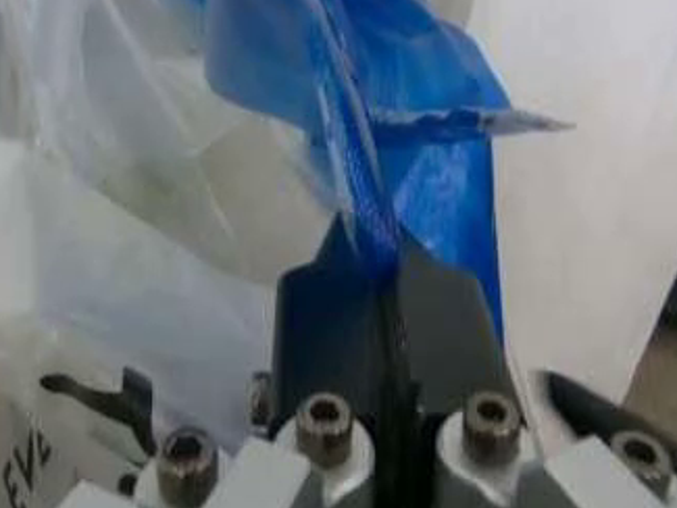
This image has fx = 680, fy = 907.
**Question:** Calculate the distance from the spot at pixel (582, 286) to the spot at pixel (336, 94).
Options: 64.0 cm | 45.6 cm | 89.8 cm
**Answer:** 45.6 cm

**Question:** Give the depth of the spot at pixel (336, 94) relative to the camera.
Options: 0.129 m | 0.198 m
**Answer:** 0.129 m

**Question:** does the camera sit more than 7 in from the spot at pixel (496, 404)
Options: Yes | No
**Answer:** No

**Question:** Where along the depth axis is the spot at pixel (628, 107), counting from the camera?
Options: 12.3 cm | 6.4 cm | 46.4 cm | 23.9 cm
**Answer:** 46.4 cm

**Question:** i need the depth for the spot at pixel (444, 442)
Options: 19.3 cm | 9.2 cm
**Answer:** 9.2 cm

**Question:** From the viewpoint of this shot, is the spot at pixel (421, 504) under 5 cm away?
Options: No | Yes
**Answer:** No

